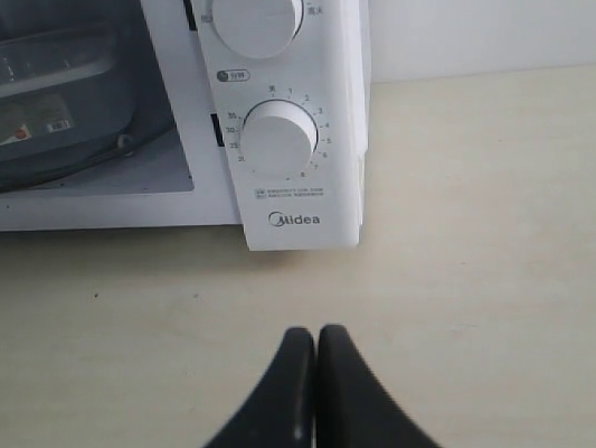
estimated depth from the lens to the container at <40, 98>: 0.448 m
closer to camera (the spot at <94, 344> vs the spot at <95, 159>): The spot at <94, 344>
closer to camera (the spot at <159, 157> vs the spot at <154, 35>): The spot at <154, 35>
